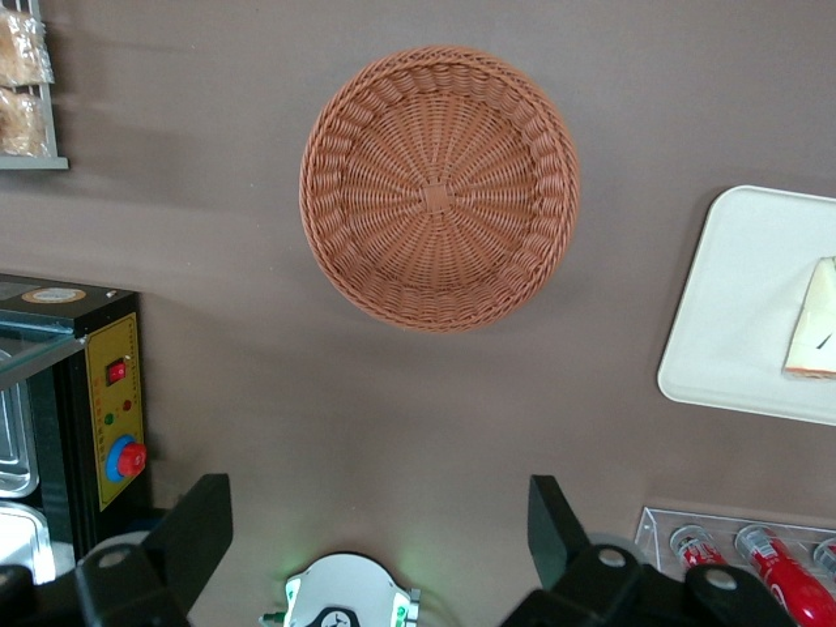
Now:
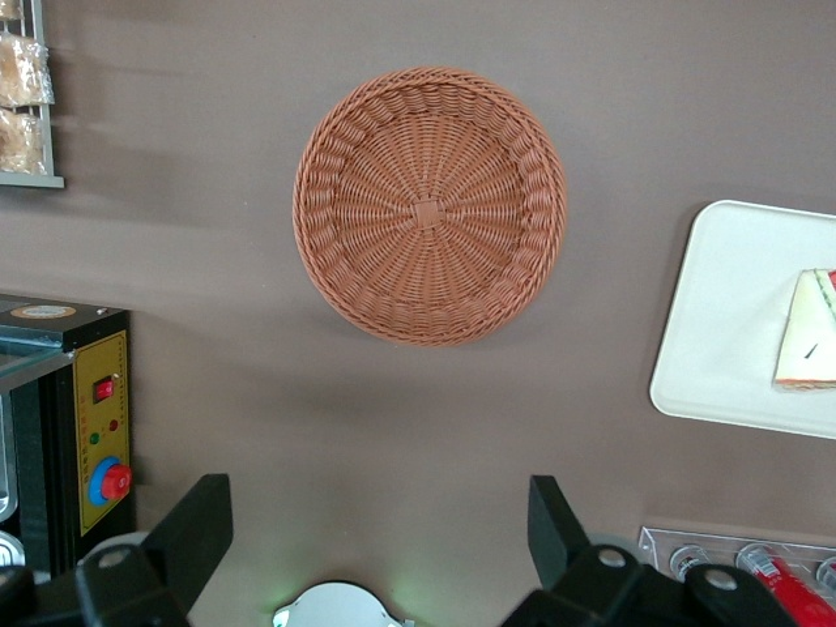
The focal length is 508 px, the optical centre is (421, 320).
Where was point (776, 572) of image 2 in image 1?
[774, 554]
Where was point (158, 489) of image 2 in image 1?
[173, 464]
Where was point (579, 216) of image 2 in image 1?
[592, 200]
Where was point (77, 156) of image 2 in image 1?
[80, 135]
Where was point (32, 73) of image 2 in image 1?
[29, 51]
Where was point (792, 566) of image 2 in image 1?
[789, 546]
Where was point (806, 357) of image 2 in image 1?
[818, 347]
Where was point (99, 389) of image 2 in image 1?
[112, 372]
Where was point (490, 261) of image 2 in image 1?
[500, 247]
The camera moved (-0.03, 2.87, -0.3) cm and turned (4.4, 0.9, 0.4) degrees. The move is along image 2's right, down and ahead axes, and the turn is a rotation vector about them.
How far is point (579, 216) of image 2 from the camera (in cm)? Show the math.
Same point in image 1: (592, 200)
Lens distortion: small
With the camera's turn undone = (592, 200) rotated by (-4.4, -0.9, -0.4) degrees = (580, 240)
Parallax in y = 240 − 216 = 24 px
Pixels from centre = 240 − 320 = -80 px
Depth = (focal length × move down − pixels from centre × move ahead) ÷ parallax = (508 × 2.87 − (-80) × (-0.3)) ÷ 24 = (1457.96 − 24) ÷ 24 = 1433.96 ÷ 24 = 59.7 cm
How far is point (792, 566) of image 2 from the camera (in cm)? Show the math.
Same point in image 1: (789, 546)
Lens distortion: small
With the camera's turn undone = (789, 546) rotated by (-4.4, -0.9, -0.4) degrees = (792, 589)
Parallax in y = 589 − 566 = 23 px
Pixels from centre = 589 − 320 = 269 px
Depth = (focal length × move down − pixels from centre × move ahead) ÷ parallax = (508 × 2.87 − 269 × (-0.3)) ÷ 23 = (1457.96 − (-80.7)) ÷ 23 = 1538.66 ÷ 23 = 66.9 cm
